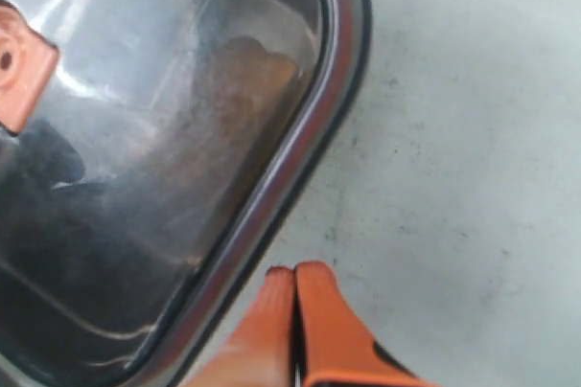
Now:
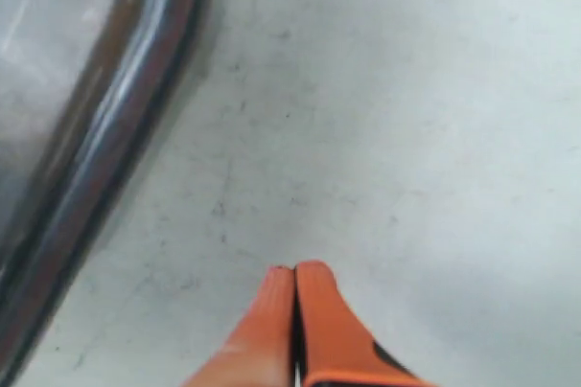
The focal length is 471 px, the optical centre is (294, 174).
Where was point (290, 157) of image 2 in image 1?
[397, 188]
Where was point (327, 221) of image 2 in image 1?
[433, 248]
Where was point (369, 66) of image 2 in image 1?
[473, 106]
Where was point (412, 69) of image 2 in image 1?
[515, 108]
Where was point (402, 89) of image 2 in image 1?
[505, 126]
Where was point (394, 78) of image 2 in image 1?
[497, 116]
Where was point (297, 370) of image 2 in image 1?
on the gripper
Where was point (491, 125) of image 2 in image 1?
out of view
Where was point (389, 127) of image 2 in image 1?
[493, 161]
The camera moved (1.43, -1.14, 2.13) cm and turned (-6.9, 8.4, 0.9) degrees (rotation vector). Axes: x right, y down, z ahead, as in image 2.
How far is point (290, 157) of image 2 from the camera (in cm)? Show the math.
In image 1: (397, 188)
Lens distortion: small
With the camera's turn undone = (397, 188) rotated by (6.9, -8.4, -0.9) degrees = (326, 130)
Shift in x = 326 − 290 = 36 px
Pixels from centre = 326 − 294 = 32 px
Depth = (focal length × move right − pixels from centre × move ahead) / shift = (471 × 1.43 − 32 × 2.13) / 36 = (673.53 − 68.16) / 36 = 605.37 / 36 = 16.8 cm
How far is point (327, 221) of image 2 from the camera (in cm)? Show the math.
In image 1: (433, 248)
Lens distortion: small
With the camera's turn undone = (433, 248) rotated by (6.9, -8.4, -0.9) degrees = (360, 188)
Shift in x = 360 − 327 = 33 px
Pixels from centre = 360 − 294 = 66 px
Depth = (focal length × move right − pixels from centre × move ahead) / shift = (471 × 1.43 − 66 × 2.13) / 33 = (673.53 − 140.58) / 33 = 532.95 / 33 = 16.2 cm
